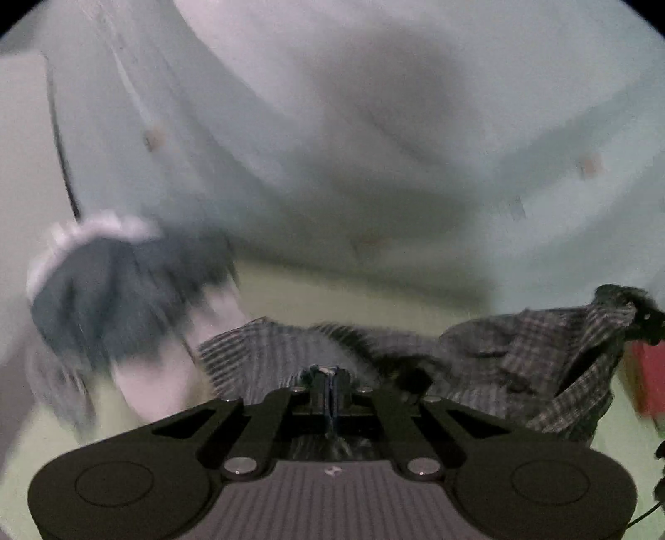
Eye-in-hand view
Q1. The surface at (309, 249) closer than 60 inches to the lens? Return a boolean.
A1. True

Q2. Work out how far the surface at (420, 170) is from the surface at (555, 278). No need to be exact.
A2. 13 inches.

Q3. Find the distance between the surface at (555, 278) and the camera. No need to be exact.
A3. 19 inches.

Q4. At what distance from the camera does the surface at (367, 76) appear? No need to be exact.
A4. 14 inches.

